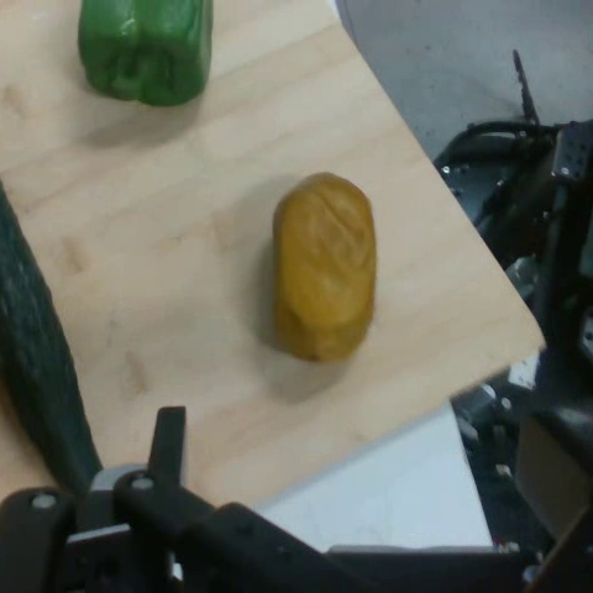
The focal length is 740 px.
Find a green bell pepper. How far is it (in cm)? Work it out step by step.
Pixel: (145, 47)
Edge pixels: (79, 53), (210, 53)
Size in the image = 210 - 79 = 131 px
Real size ≈ 6.7 cm
Distance = focal length * real size / size in the image = 740 * 6.7 / 131 = 37.8 cm
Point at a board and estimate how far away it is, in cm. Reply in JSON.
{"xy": [200, 187], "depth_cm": 40.0}
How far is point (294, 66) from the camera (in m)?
0.42
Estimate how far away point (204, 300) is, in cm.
38.2
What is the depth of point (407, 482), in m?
0.37
